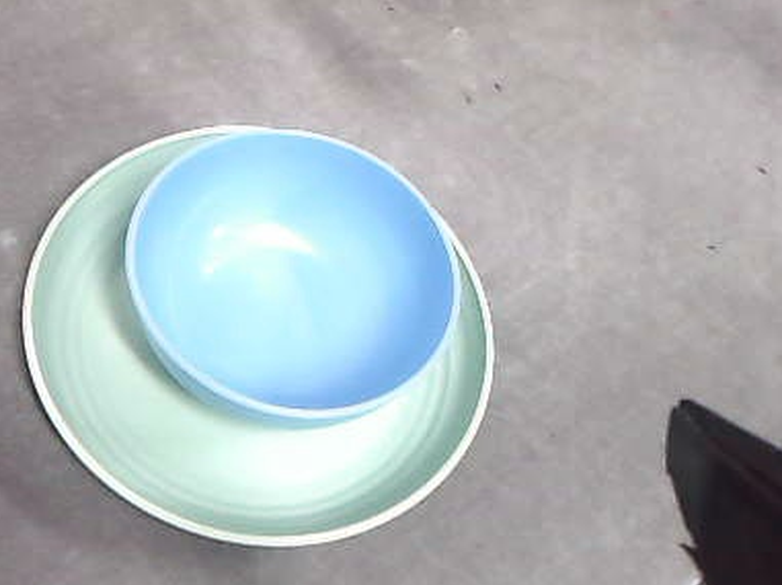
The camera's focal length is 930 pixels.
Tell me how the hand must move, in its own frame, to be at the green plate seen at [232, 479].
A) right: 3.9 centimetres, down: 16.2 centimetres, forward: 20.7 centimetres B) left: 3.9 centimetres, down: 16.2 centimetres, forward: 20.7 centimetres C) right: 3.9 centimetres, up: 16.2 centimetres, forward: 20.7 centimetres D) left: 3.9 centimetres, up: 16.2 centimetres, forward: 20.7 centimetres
B)

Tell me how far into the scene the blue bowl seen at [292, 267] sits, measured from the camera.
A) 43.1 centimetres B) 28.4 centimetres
A)

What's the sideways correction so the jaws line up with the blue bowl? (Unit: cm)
left: 1.7 centimetres

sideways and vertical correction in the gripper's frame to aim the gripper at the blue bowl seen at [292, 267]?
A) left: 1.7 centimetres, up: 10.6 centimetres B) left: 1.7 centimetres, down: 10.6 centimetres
B)

